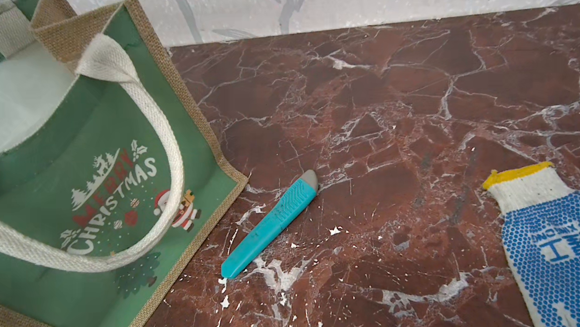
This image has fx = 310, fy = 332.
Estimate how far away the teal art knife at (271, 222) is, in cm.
35.4
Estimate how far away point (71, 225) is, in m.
0.271
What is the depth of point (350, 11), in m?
0.598
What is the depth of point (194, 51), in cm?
65.3
